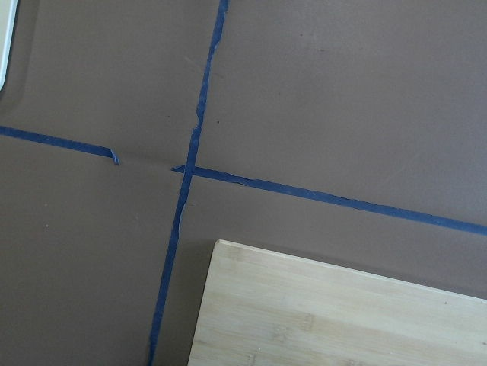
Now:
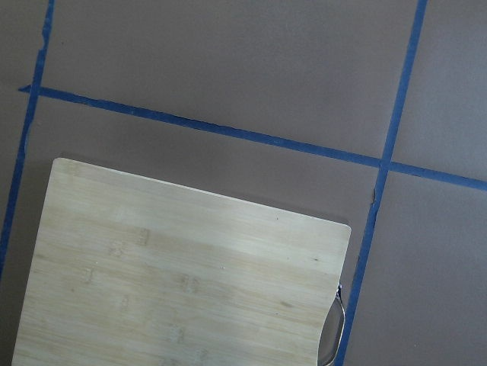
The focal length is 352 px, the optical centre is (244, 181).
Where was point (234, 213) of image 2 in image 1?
[401, 297]
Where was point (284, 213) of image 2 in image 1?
[452, 296]
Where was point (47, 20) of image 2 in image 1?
[201, 98]
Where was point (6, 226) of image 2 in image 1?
[160, 309]
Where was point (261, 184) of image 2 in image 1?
[423, 265]
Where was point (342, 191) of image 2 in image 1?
out of view
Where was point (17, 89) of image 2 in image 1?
[171, 169]
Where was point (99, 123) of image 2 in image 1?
[255, 203]
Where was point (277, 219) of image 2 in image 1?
[445, 303]
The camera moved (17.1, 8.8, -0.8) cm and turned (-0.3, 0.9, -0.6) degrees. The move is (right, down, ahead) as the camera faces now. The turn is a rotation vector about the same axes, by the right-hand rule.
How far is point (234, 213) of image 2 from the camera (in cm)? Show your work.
Same point in image 1: (401, 297)
Lens distortion: small
With the camera's turn undone = (401, 297) rotated by (0.3, -0.9, 0.6) degrees = (393, 296)
Disparity in x = 393 − 234 = 159 px
Pixels from centre = 393 − 244 = 149 px
Depth = (focal length × move right − pixels from centre × move ahead) ÷ disparity = (352 × 17.1 − 149 × (-0.8)) ÷ 159 = (6019.2 − (-119.2)) ÷ 159 = 6138.4 ÷ 159 = 38.6 cm
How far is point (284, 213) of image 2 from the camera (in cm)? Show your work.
Same point in image 1: (452, 296)
Lens distortion: small
With the camera's turn undone = (452, 296) rotated by (0.3, -0.9, 0.6) degrees = (443, 295)
Disparity in x = 443 − 284 = 159 px
Pixels from centre = 443 − 244 = 199 px
Depth = (focal length × move right − pixels from centre × move ahead) ÷ disparity = (352 × 17.1 − 199 × (-0.8)) ÷ 159 = (6019.2 − (-159.2)) ÷ 159 = 6178.4 ÷ 159 = 38.9 cm
